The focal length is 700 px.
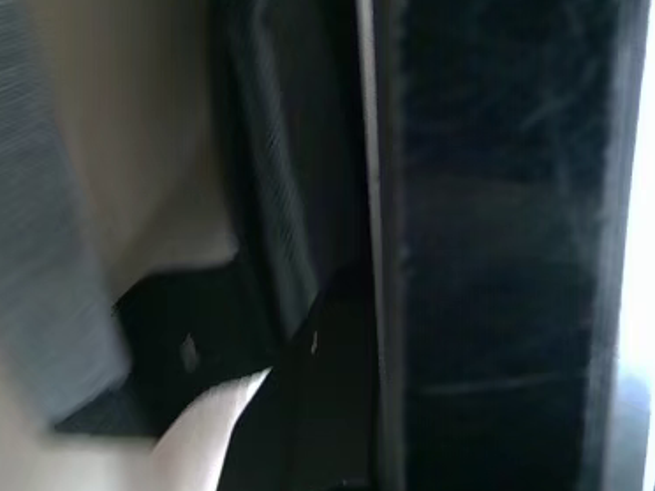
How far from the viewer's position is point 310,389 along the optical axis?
0.217ft

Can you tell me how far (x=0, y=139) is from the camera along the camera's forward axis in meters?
0.081

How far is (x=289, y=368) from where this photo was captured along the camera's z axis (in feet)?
0.228

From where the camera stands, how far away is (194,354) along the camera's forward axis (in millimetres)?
107

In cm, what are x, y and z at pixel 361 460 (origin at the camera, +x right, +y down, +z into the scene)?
(0.3, 1.8, 6.0)

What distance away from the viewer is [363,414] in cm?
6.2

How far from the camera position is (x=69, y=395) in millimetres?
98

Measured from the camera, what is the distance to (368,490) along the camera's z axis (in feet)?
0.192

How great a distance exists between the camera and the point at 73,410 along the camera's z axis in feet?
0.328

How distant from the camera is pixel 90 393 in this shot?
0.100 meters
